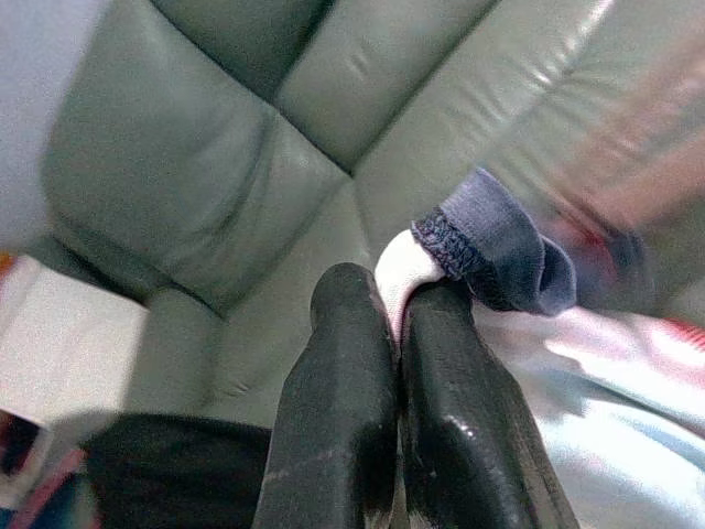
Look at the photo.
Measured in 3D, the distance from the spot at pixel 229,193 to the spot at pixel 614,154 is 731 millimetres.
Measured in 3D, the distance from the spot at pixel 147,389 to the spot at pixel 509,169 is 822 millimetres.
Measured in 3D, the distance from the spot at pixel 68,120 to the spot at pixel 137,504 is 784 millimetres.
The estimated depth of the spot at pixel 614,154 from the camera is 454 millimetres.
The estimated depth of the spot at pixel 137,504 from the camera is 543 millimetres.
